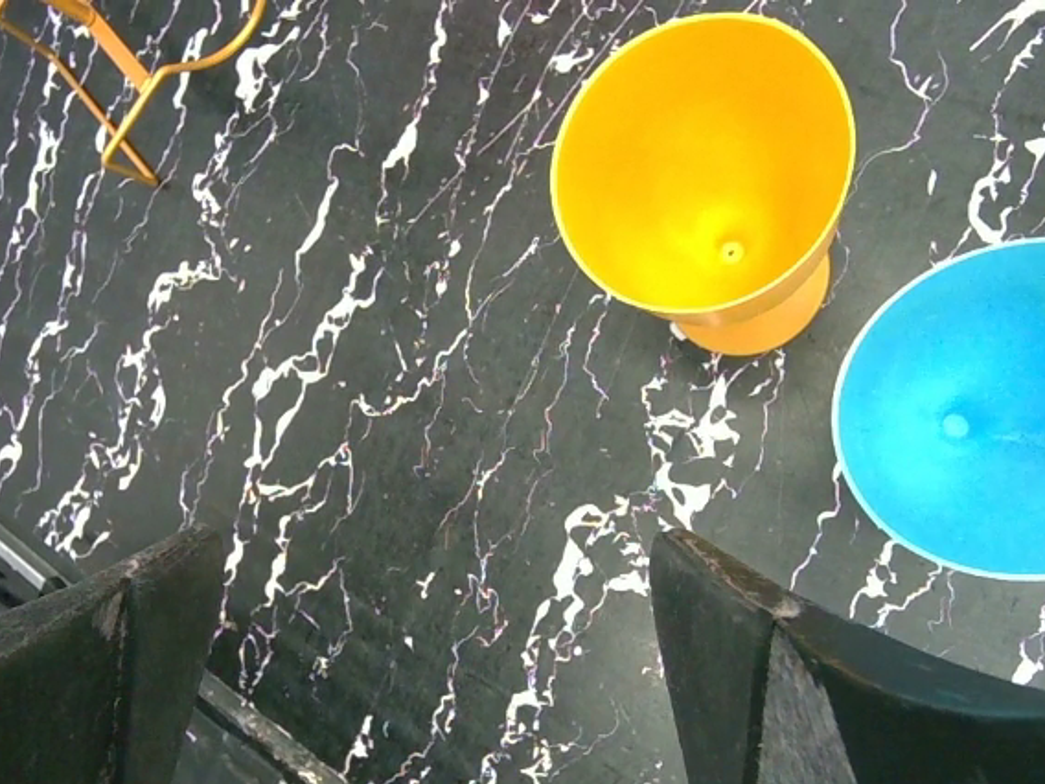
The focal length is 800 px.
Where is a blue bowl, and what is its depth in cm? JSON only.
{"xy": [1044, 391], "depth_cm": 25.8}
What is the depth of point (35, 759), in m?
0.085
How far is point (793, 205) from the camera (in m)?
0.282
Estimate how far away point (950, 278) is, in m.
0.205
